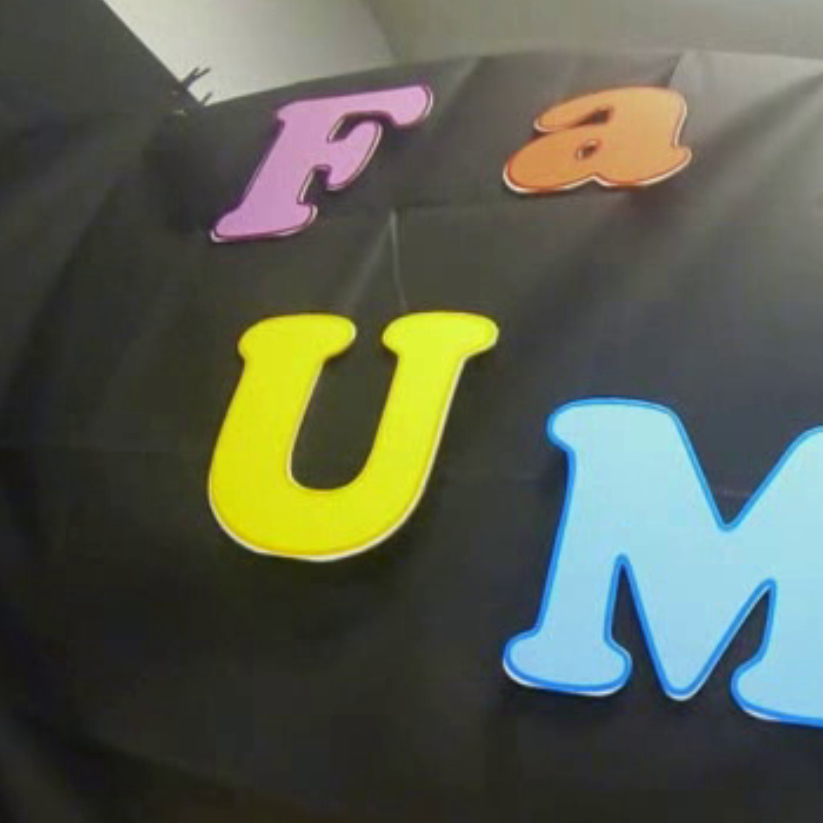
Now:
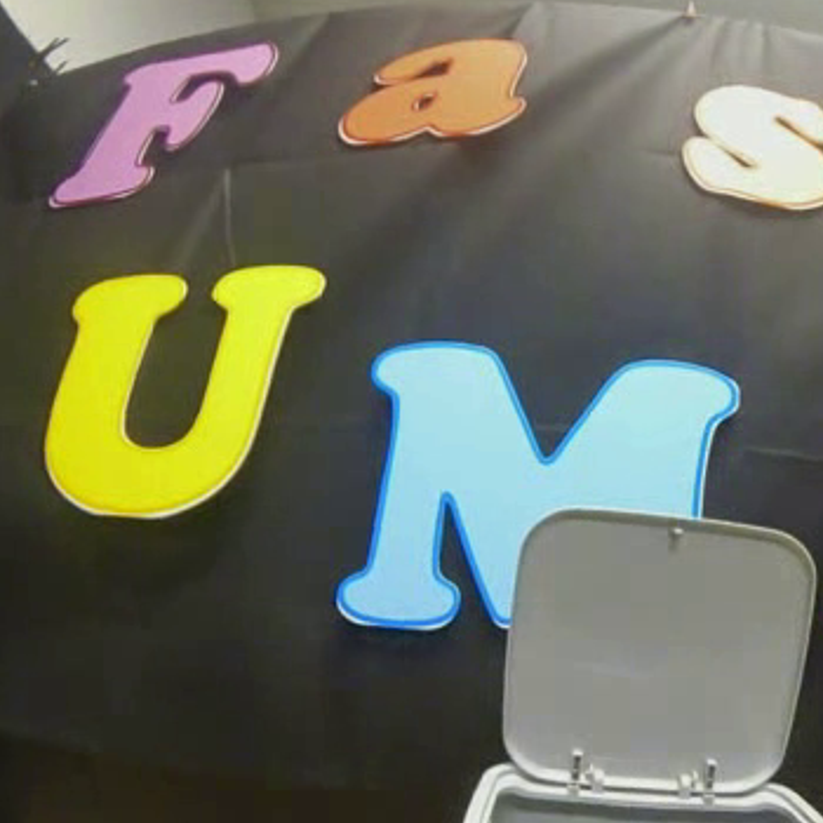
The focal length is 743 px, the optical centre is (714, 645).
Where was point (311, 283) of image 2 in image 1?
[483, 332]
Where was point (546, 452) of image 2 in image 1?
[727, 518]
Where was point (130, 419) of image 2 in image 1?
[296, 460]
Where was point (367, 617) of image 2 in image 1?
[535, 678]
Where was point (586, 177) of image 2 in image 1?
[760, 232]
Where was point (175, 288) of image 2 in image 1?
[343, 329]
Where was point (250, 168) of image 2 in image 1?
[415, 211]
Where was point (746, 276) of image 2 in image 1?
out of view
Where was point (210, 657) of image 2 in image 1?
[367, 704]
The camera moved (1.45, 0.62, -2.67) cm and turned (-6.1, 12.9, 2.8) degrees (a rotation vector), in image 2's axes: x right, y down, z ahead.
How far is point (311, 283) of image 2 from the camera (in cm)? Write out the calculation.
Same point in image 1: (483, 332)
Lens distortion: too large to triangulate
Depth by eye ~ 56.7 cm
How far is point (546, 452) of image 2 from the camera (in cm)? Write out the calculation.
Same point in image 1: (727, 518)
Lens distortion: too large to triangulate
Depth by eye ~ 63.7 cm
